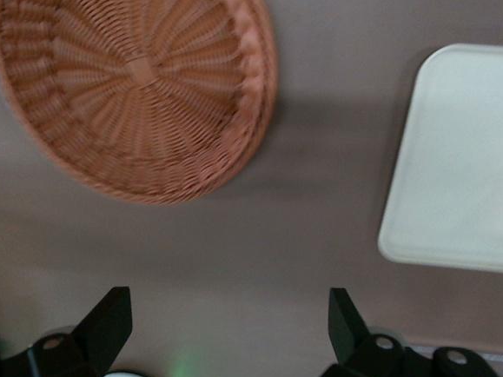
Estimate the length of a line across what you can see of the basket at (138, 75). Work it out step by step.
Real size ≈ 28.8 cm
Edge pixels: (2, 87), (275, 87)
Size in the image = 275 - 2 = 273 px
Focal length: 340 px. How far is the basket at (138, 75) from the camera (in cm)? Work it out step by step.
Distance from the camera = focal length · real size / size in the image = 340 · 28.8 / 273 = 35.9 cm
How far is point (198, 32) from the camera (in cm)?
35.3
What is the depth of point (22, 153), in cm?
44.7
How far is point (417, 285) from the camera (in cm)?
47.0
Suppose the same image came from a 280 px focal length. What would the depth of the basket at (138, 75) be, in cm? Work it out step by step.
Distance from the camera = focal length · real size / size in the image = 280 · 28.8 / 273 = 29.5 cm
